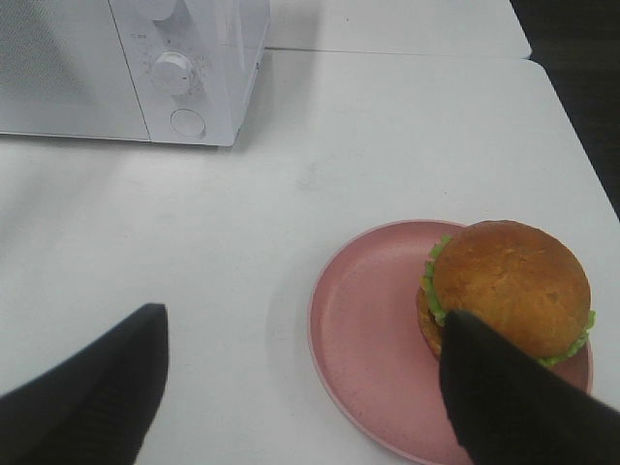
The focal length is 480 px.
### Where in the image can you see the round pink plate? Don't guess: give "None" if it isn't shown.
(363, 334)

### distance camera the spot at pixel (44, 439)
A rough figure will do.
6 cm

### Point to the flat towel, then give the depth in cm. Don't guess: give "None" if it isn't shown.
None

